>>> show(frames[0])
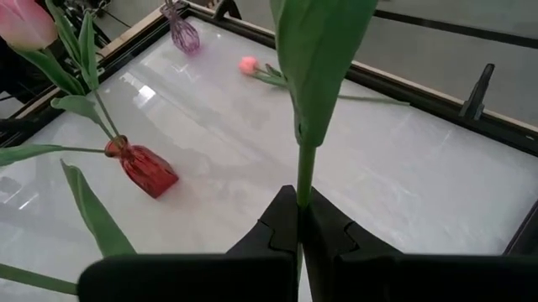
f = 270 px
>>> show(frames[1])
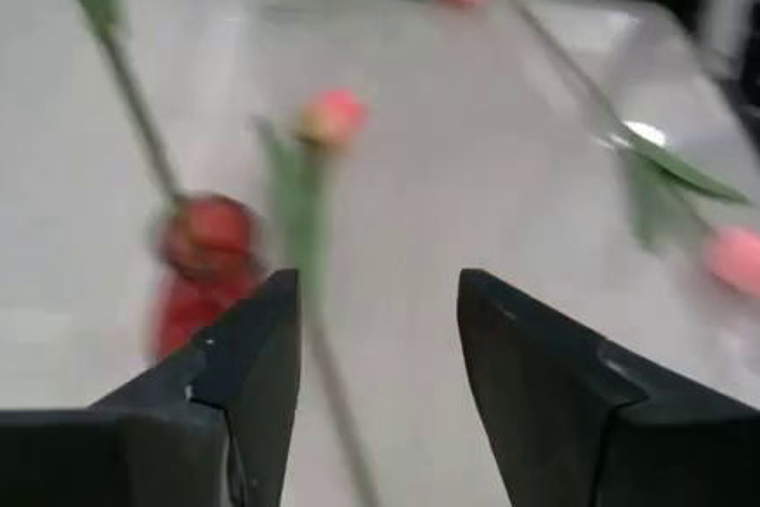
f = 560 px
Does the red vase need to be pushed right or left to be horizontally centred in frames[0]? Right
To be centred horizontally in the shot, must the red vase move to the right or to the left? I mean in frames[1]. Right
